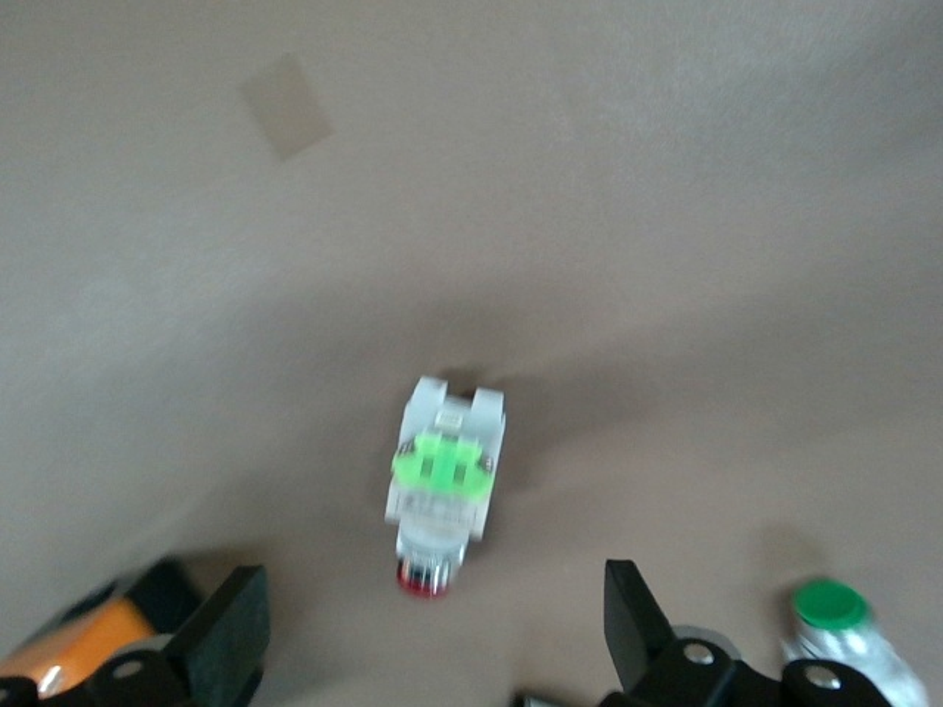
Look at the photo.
* **the red button seen at [441, 472] span across:** 0.038 m.
* **the red button seen at [441, 472] span:** 0.078 m.
* **camera range to the red button seen at [441, 472]:** 0.206 m.
